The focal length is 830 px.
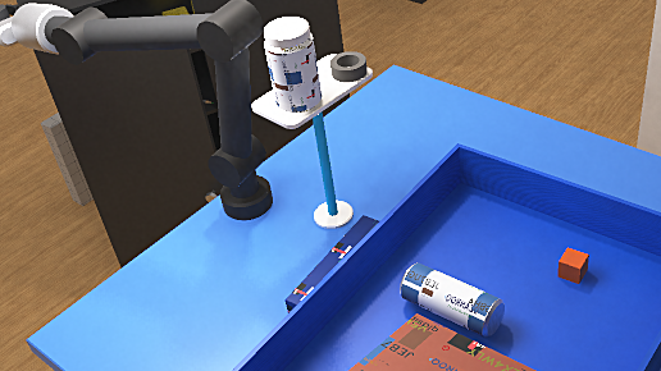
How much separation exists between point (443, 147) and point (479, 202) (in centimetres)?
15.6

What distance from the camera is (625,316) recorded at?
1070 millimetres

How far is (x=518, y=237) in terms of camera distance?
3.956 ft

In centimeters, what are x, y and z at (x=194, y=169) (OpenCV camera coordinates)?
(-33.2, -3.9, 203.4)

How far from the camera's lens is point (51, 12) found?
127.5cm

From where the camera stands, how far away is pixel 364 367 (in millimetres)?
953

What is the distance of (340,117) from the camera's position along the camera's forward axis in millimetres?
1502

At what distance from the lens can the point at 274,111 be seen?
3.640 ft

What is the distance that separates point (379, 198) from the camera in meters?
1.315

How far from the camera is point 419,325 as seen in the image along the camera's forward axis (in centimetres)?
102.6

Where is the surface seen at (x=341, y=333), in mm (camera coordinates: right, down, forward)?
(15, 197, 1109)

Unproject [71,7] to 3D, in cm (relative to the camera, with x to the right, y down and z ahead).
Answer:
(-58.4, -40.3, 188.9)

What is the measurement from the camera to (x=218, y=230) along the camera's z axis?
130.4 cm
